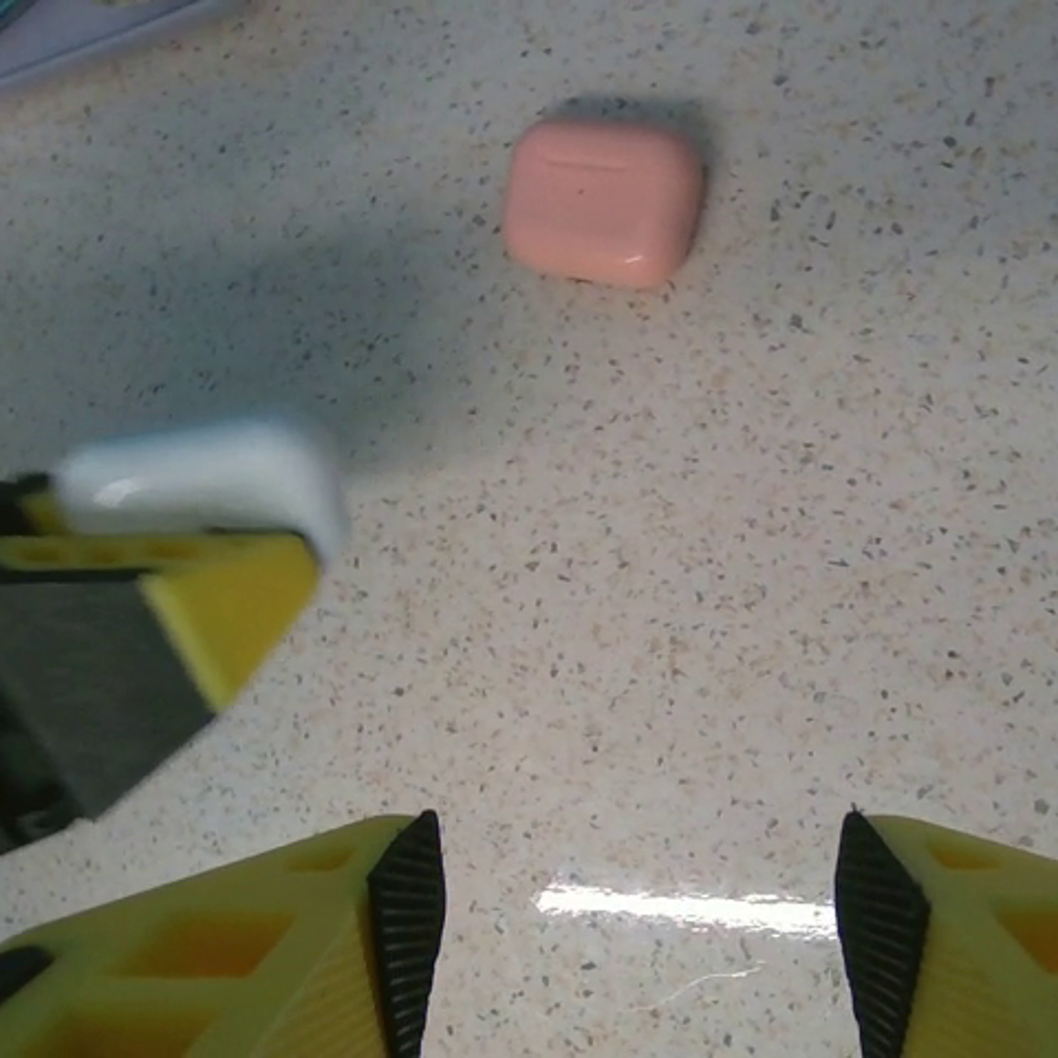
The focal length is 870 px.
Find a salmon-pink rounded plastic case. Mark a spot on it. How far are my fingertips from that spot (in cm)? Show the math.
Where the fingertips would meet: at (637, 858), depth ≈ 9.3 cm
Salmon-pink rounded plastic case: at (605, 199), depth ≈ 24.0 cm
Ahead = object depth − fingertip depth = 24.0 − 9.3 = 14.7 cm
Right of the fingertips ≈ -0.7 cm
Down from the fingertips ≈ -12.9 cm
Straight-line distance = √(ahead² + right² + down²) = √(14.7² + (-0.7)² + (-12.9)²) = 19.6 cm
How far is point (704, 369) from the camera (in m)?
0.253
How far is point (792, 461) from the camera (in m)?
0.244
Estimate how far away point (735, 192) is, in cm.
24.6
